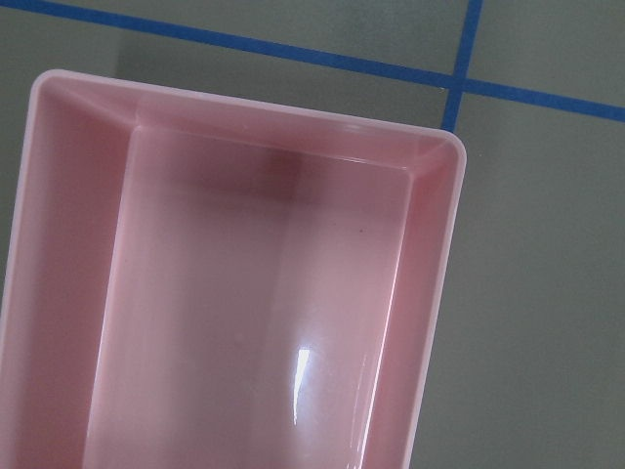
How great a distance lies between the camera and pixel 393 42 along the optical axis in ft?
1.125

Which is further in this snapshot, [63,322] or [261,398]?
[261,398]

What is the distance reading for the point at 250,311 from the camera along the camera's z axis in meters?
0.357

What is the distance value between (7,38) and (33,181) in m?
0.179

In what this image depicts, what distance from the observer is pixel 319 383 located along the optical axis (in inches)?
14.02

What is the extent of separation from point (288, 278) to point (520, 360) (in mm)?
190

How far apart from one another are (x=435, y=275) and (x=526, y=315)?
5.54 inches

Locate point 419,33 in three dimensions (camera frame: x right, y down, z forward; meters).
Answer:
(0.080, -0.151, 0.341)

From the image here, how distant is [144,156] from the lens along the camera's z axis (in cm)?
35.5

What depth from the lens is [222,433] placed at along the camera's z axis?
362 millimetres

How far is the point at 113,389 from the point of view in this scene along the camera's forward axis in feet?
1.199

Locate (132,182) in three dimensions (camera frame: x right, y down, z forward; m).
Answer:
(-0.143, -0.040, 0.357)

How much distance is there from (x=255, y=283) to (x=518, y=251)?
204 mm

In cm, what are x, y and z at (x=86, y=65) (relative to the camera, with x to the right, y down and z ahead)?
(-18.0, -13.3, 35.8)

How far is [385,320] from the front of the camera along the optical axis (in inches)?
13.85

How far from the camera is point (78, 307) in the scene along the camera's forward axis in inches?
12.95

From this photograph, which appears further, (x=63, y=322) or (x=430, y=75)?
(x=430, y=75)

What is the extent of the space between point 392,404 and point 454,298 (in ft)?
0.312

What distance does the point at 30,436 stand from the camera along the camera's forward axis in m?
0.300

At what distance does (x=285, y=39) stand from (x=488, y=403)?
1.059ft

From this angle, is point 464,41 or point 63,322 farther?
point 464,41
